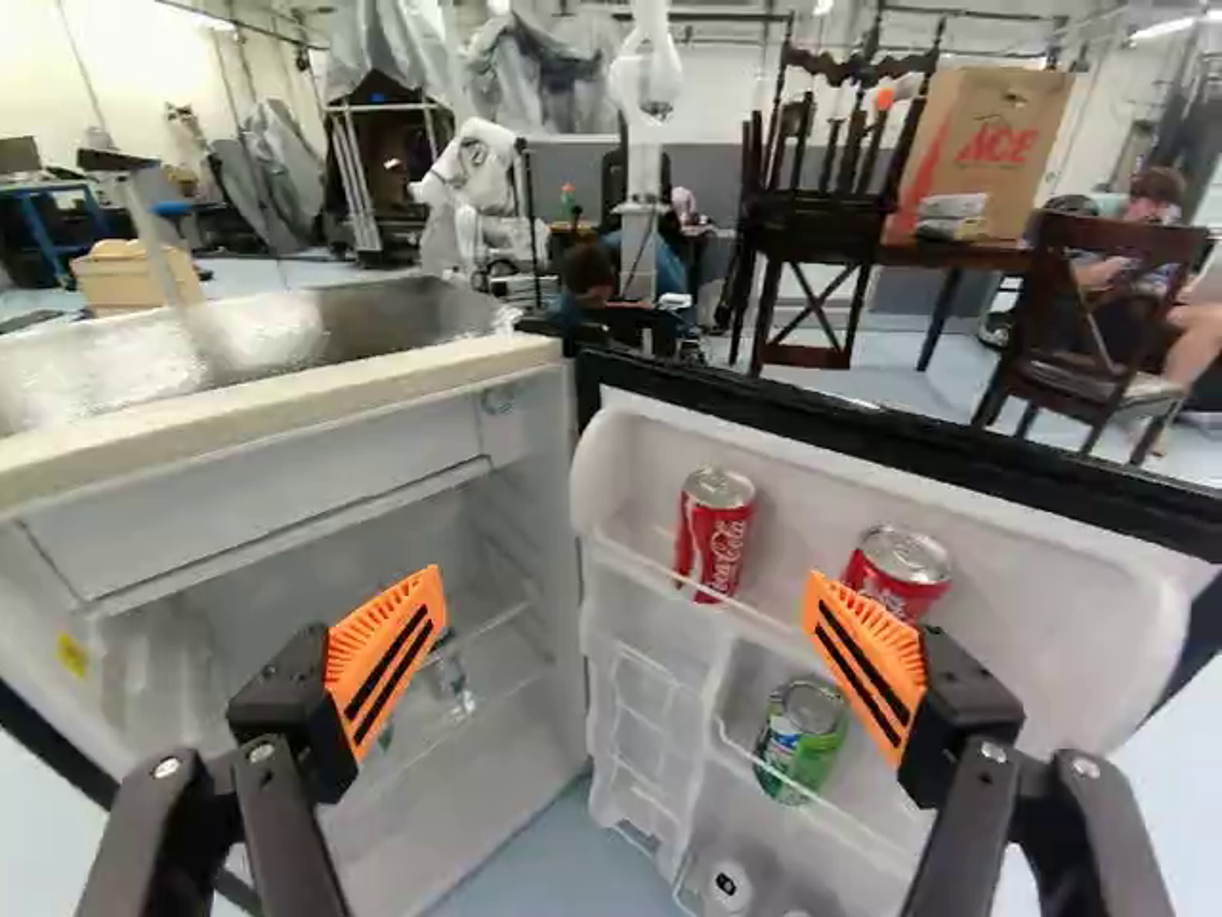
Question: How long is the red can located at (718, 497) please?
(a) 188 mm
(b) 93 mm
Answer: (b)

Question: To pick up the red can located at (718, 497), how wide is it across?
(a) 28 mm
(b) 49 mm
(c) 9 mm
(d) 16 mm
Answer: (b)

